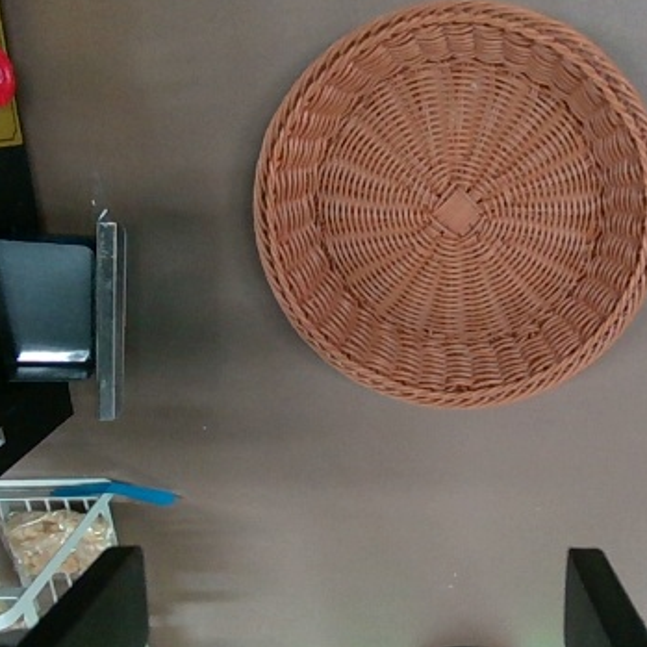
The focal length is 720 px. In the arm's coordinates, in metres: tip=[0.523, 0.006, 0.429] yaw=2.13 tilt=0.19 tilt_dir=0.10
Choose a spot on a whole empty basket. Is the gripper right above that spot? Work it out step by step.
Whole empty basket: pixel (464, 201)
Spot straight below the gripper: (439, 220)
Offset right in the image ≈ 0.018 m
Offset up in the image ≈ 0.014 m
Image right, in the arm's axes = (cos(yaw), sin(yaw)) = (cos(2.13), sin(2.13)) = (-0.531, 0.848)
Image up, in the arm's axes = (-sin(yaw), cos(yaw)) = (-0.848, -0.531)
Move = offset right × image right + offset up × image up = 0.018 × (-0.531, 0.848) + 0.014 × (-0.848, -0.531) = (-0.021, 0.008) m
New position = tip + move = (0.523, 0.006) + (-0.021, 0.008) = (0.502, 0.014) m
Distance to move = √((-0.021)² + 0.008²) = 0.022 m
Lined up (within 0.02 m)? 0.022 ≥ 0.02, so no
